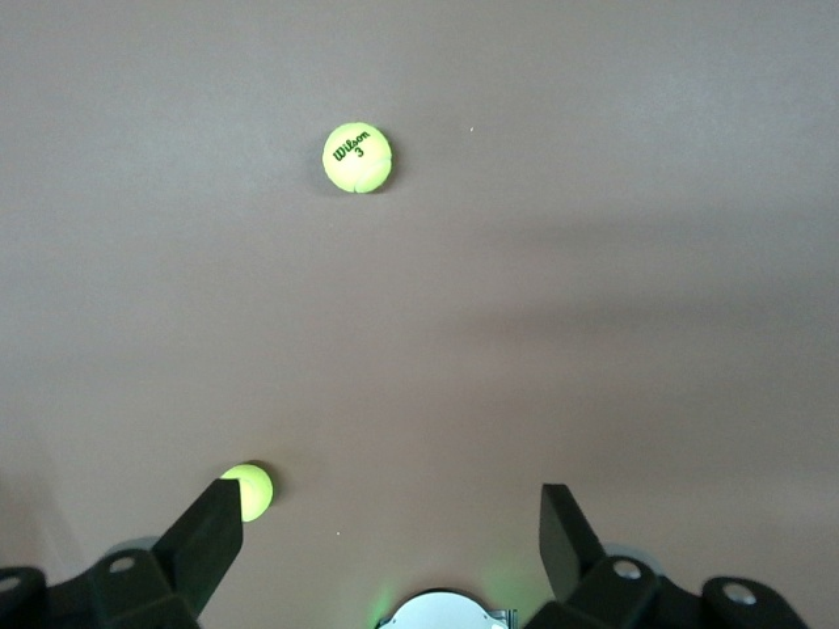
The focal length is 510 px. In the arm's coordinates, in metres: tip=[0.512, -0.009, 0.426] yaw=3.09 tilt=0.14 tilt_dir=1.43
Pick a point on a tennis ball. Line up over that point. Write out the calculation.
Tennis ball: at (357, 151)
Where the gripper would land: (418, 289)
Error right in the picture: about -0.055 m
Error up in the picture: about 0.146 m
Picture right, in the arm's axes = (cos(yaw), sin(yaw)) = (cos(3.09), sin(3.09)) = (-0.999, 0.052)
Picture up, in the arm's axes = (-sin(yaw), cos(yaw)) = (-0.052, -0.999)
Move = error right * picture right + error up * picture up = -0.055 * (-0.999, 0.052) + 0.146 * (-0.052, -0.999) = (0.047, -0.149) m
Goal = tip + move = (0.512, -0.009) + (0.047, -0.149) = (0.559, -0.158) m
Distance to move = sqrt(0.047^2 + (-0.149)^2) = 0.156 m
Lined up before the move (within 0.02 m)? 0.156 >= 0.02, so no
